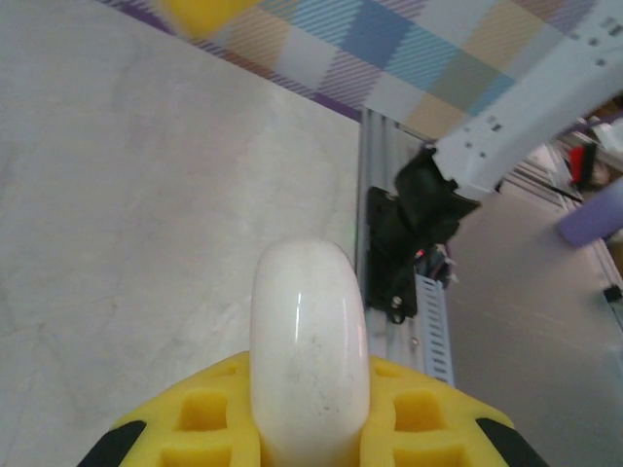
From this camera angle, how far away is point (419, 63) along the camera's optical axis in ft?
2.117

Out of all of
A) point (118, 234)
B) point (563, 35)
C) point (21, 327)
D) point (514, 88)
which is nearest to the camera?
point (21, 327)

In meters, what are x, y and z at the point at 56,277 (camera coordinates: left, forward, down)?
(0.217, 0.329, 0.037)

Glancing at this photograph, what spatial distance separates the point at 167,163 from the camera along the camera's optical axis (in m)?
0.449

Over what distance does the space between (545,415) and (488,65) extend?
536mm

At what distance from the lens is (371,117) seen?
703 mm

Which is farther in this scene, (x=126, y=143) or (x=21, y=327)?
(x=126, y=143)

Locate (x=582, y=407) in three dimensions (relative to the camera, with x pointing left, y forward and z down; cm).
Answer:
(-36.9, 50.5, 23.0)

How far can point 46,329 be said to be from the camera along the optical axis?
305mm

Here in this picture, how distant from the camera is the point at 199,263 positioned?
39.4 centimetres

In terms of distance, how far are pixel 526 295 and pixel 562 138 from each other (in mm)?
681

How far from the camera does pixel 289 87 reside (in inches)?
27.54

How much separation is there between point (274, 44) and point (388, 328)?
49.9 cm

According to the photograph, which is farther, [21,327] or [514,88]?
[514,88]

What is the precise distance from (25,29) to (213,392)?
1.968 ft

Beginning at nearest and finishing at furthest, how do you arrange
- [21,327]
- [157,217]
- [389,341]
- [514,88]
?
[21,327] → [514,88] → [157,217] → [389,341]

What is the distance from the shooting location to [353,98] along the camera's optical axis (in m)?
0.705

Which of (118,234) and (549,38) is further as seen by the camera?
(549,38)

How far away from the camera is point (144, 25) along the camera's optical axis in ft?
1.899

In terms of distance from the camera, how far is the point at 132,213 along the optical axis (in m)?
0.394

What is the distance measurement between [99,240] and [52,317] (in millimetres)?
82

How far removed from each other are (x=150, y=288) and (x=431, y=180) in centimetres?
30.2

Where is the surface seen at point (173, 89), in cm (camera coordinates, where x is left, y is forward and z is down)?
(18.3, 52.7, -20.2)
